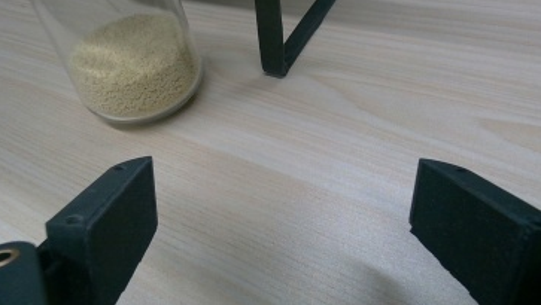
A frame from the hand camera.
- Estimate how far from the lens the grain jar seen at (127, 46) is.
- 10.1 cm
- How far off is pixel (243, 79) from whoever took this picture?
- 14.1 cm
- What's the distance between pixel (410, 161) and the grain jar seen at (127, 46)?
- 9.9 cm
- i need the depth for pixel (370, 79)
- 13.6 cm
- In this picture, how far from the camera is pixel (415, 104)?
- 12.4 cm
